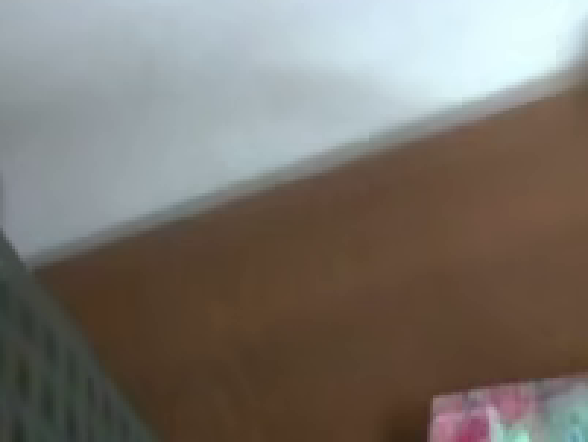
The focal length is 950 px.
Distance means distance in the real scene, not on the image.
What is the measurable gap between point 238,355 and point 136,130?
19.8 cm

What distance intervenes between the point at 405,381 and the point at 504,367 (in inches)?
2.71

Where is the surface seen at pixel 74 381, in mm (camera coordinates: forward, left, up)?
(526, 114, -87)

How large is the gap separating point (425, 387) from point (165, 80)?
30.3cm

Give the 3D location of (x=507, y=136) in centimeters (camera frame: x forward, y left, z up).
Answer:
(74.4, -16.9, 6.7)

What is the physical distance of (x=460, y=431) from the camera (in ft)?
1.734

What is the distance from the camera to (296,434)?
0.641 m

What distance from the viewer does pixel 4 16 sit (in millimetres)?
704

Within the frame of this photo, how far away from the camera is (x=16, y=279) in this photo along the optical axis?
0.501 m

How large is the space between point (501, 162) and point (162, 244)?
284 mm

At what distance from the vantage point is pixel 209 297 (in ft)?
2.474

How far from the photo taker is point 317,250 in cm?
74.3

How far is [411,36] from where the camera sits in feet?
2.416

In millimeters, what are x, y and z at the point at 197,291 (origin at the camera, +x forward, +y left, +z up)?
(763, 72, -56)

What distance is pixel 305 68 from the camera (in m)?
0.752

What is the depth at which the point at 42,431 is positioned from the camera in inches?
18.49

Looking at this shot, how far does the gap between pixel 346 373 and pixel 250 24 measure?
0.260 metres
